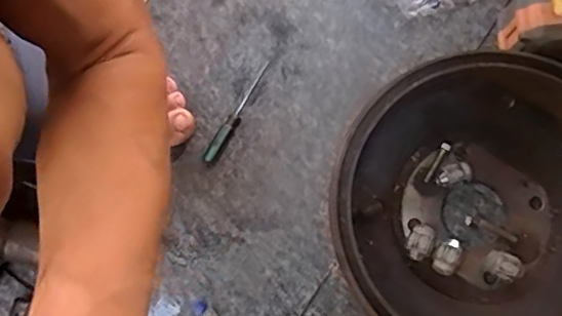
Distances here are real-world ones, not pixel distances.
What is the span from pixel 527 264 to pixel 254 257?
0.801 feet

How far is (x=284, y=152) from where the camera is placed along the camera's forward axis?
54.1cm

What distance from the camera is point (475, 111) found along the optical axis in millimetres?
527

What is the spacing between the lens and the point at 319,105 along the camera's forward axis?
0.55m

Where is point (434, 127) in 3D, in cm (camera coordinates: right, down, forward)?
(14.2, -2.8, 52.9)

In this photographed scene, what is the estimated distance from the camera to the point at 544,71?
490mm

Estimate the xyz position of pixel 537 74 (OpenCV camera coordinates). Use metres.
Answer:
(0.221, -0.072, 0.493)

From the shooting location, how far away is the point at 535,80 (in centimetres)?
49.7

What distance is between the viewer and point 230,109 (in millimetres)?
554

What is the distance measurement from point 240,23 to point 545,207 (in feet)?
1.11

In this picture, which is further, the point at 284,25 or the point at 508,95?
the point at 284,25

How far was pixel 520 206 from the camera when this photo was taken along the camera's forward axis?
53.0 centimetres

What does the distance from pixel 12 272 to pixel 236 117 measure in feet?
0.82

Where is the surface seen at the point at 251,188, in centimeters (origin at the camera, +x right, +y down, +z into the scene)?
(-2.8, 2.9, 54.0)

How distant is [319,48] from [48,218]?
34.1cm

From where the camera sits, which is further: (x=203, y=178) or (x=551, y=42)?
(x=203, y=178)

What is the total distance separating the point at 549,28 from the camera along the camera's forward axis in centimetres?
48.0

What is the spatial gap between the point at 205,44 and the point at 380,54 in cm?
17.4

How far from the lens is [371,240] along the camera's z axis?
0.51 m

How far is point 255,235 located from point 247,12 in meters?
0.22
